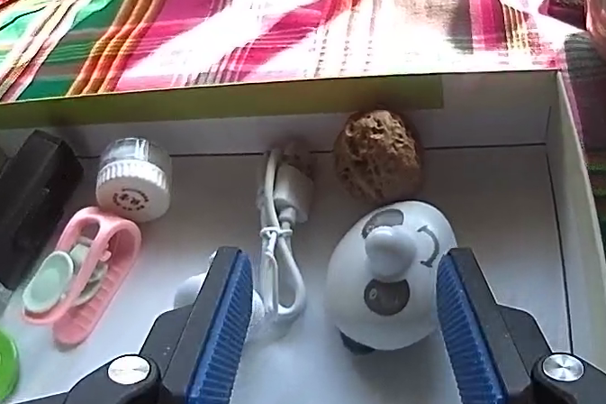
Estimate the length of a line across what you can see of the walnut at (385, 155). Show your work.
Real size ≈ 2.7 cm
Opposite edges: (334, 166), (419, 148)
Size in the image = √((419 - 334)² + (166 - 148)²) = 87 px
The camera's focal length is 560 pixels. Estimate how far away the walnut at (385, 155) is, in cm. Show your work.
Distance = focal length · real size / size in the image = 560 · 2.7 / 87 = 17.4 cm
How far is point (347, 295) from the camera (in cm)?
14.6
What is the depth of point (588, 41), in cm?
21.6
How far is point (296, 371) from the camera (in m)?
0.146
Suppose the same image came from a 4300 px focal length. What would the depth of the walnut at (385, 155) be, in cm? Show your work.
Distance = focal length · real size / size in the image = 4300 · 2.7 / 87 = 133.4 cm
